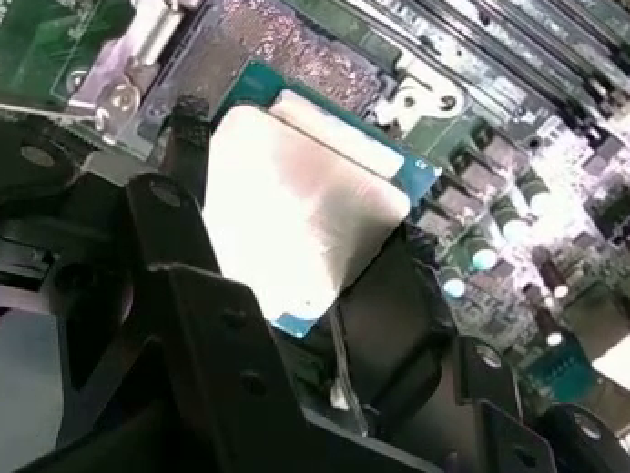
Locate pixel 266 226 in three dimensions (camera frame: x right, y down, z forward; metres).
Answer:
(-0.010, -0.002, 0.150)

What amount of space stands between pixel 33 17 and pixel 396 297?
0.436 ft

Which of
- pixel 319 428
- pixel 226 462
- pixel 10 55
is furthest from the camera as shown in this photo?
pixel 10 55

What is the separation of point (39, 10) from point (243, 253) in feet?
0.336

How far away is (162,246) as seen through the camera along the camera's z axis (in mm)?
95

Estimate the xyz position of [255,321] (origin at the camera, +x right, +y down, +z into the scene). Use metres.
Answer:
(-0.007, 0.010, 0.087)

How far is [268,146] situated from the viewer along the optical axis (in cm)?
14.0

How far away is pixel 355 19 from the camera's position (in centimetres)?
20.5

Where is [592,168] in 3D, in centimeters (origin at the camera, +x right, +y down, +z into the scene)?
(8.7, -2.1, 23.8)

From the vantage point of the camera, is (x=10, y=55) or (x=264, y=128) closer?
(x=264, y=128)

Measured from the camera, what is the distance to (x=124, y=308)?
3.92 inches

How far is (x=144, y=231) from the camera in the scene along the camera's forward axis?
96 mm

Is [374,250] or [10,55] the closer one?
[374,250]

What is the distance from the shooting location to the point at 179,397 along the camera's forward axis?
75mm

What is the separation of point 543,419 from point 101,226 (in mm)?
75

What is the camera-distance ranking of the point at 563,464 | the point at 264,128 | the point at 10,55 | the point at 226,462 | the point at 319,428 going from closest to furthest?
the point at 226,462 < the point at 319,428 < the point at 563,464 < the point at 264,128 < the point at 10,55

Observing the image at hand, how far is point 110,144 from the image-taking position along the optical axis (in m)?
0.217

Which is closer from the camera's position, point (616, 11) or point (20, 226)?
point (20, 226)

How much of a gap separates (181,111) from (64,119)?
0.086m

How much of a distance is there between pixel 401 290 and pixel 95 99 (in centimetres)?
11.2

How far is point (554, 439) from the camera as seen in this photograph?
0.114 meters

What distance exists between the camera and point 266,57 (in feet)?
0.680

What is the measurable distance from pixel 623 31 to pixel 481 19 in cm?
4.0
